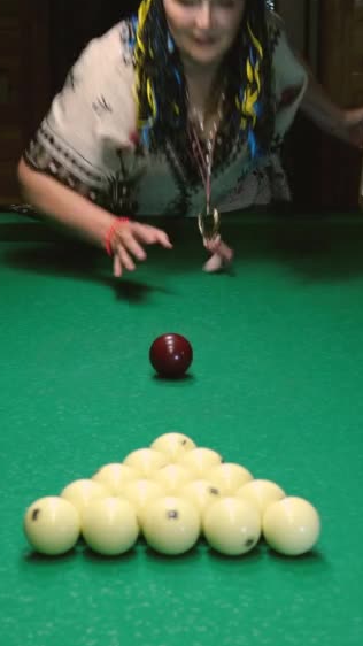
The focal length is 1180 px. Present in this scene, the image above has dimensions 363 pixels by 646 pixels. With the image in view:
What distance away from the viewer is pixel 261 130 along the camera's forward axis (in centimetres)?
265

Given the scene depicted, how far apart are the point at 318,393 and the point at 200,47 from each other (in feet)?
3.39

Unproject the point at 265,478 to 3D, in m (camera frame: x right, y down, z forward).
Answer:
(0.09, 0.16, 1.22)

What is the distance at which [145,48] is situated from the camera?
94.6 inches

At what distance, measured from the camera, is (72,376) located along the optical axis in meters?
1.67

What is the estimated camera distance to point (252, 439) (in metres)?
1.36

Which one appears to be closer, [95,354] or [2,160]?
[95,354]

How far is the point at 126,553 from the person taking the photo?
41.1 inches

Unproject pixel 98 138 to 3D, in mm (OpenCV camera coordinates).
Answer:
(-172, -381, 2427)

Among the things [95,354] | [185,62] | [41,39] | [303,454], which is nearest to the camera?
[303,454]

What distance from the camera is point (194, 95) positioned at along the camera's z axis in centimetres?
255

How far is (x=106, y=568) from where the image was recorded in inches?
39.6

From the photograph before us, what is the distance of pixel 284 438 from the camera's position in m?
1.37

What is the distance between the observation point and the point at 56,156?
248 centimetres

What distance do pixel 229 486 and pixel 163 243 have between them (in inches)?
40.2

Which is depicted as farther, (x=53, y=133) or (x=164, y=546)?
(x=53, y=133)

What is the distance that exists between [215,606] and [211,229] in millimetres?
1565

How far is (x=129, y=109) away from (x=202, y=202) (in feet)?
1.32

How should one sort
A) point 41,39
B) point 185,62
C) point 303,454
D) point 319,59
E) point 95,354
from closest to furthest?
point 303,454, point 95,354, point 185,62, point 319,59, point 41,39

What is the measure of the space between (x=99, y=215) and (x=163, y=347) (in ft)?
2.45

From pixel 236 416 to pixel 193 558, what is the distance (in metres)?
0.44

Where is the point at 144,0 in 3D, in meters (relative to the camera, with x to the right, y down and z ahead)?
(-0.08, -0.67, 2.44)
